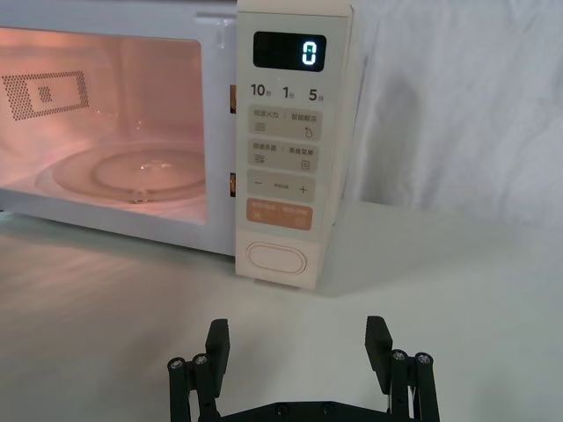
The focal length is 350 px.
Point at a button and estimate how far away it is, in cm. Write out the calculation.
Pixel: (274, 260)
Edges: (247, 252), (306, 264)
Apparent span = √((306 - 247)² + (264 - 252)²) = 60 px
Physical span ≈ 5.8 cm
Distance from the camera = focal length · physical span / apparent span = 350 · 5.8 / 60 = 33.8 cm
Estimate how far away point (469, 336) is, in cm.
31.1
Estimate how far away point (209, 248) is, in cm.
34.5
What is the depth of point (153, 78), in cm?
61.7
